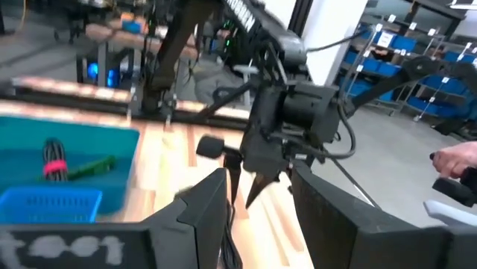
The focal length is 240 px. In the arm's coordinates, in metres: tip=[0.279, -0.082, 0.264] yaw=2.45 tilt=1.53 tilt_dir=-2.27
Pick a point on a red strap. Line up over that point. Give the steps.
Red strap: at (57, 165)
Where the gripper would land: below the picture
Error right in the picture ~ -0.272 m
Error up in the picture ~ 0.254 m
Picture right, in the arm's axes = (cos(yaw), sin(yaw)) = (cos(2.45), sin(2.45)) = (-0.770, 0.638)
Picture up, in the arm's axes = (-sin(yaw), cos(yaw)) = (-0.638, -0.770)
Move = error right * picture right + error up * picture up = -0.272 * (-0.770, 0.638) + 0.254 * (-0.638, -0.770) = (0.047, -0.369) m
Goal = tip + move = (0.279, -0.082) + (0.047, -0.369) = (0.326, -0.451) m
Length of the move = sqrt(0.047**2 + (-0.369)**2) = 0.372 m
Lined up already (within 0.02 m)? 0.372 >= 0.02, so no
